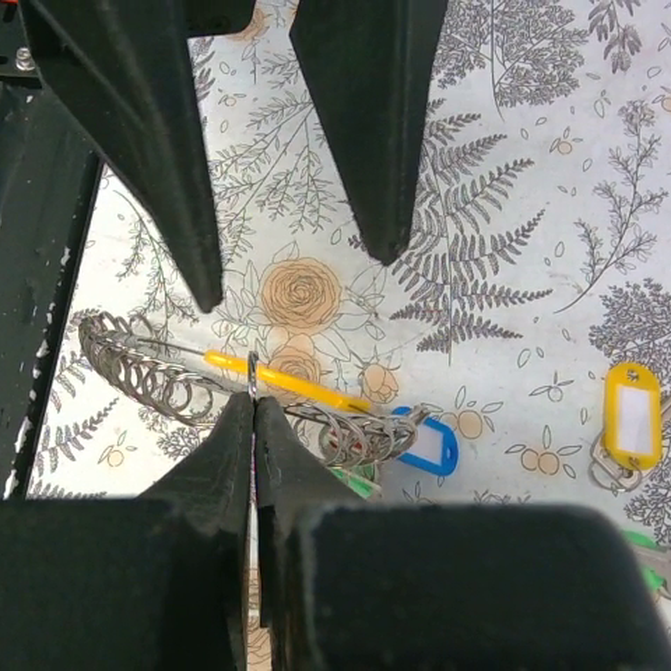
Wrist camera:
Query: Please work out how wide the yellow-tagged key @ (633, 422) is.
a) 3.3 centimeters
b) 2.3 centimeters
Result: b) 2.3 centimeters
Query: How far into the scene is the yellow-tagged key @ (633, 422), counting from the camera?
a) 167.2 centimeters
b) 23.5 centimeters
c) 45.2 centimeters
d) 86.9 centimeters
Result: b) 23.5 centimeters
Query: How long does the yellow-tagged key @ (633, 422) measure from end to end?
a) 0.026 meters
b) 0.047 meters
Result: b) 0.047 meters
